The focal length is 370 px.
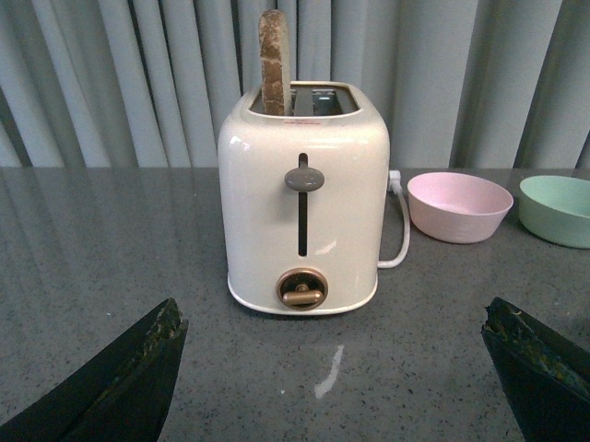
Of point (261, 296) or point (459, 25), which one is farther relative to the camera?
point (459, 25)

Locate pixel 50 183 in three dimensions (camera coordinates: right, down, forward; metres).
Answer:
(-0.375, -0.066, 0.560)

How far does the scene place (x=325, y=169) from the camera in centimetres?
23.2

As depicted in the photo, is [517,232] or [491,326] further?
[517,232]

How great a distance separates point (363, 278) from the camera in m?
0.285

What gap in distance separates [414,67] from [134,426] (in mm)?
585

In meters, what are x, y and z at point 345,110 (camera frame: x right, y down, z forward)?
(0.040, -0.092, 0.293)

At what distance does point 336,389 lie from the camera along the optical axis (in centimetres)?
25.0

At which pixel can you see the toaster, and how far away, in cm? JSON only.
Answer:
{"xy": [305, 203], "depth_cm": 23.5}

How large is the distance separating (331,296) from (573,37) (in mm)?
549

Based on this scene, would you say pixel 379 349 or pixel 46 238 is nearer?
pixel 379 349

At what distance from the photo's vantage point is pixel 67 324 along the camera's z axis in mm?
303

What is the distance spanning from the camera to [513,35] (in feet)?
1.686

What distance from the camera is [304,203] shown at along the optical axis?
0.235 metres

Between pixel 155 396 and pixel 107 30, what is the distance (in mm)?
580

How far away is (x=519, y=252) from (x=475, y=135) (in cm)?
29.2

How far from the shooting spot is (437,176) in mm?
474

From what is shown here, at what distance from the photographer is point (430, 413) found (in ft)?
0.766
